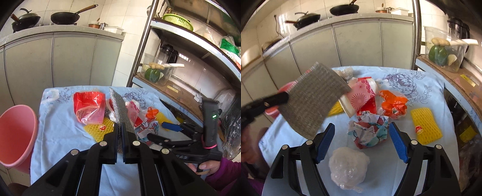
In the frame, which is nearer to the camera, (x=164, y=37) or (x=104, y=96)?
(x=104, y=96)

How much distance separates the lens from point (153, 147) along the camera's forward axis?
0.19 m

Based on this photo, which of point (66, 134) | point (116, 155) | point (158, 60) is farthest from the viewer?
point (158, 60)

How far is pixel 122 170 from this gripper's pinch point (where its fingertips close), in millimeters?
119

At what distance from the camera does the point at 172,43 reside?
61.9 cm

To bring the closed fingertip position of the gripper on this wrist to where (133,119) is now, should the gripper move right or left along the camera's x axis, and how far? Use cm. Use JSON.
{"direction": "right", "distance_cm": 3.7}

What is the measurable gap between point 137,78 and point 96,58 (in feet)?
1.66

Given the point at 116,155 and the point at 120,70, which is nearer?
the point at 116,155

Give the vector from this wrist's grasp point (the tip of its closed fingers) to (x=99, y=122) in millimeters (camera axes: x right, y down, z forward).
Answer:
(-50, 15, 94)

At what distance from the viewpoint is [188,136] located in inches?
6.58

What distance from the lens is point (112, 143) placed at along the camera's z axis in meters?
0.08

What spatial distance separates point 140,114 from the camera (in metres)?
0.29

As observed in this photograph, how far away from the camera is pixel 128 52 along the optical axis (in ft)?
3.11

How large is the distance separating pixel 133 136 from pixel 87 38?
81.5 cm

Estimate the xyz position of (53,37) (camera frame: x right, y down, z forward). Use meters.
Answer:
(-0.452, -0.440, 0.385)

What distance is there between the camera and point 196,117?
388mm

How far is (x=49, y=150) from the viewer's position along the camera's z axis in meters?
0.14

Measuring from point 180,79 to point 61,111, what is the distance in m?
0.91

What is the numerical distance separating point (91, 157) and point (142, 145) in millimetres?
45

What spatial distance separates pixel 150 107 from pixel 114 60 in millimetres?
932

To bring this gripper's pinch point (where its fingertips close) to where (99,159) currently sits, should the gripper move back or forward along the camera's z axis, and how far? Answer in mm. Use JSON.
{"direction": "back", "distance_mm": 70}

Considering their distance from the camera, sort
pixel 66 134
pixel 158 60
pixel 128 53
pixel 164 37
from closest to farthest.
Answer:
pixel 66 134
pixel 158 60
pixel 164 37
pixel 128 53

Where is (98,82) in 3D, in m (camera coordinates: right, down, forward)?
(-0.244, -0.234, 1.045)

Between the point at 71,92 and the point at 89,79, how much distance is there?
2.113ft

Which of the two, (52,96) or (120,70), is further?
(120,70)

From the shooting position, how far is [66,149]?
166 mm

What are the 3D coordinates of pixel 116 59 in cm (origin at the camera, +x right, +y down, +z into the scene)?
(-4.5, -52.0, 103.9)
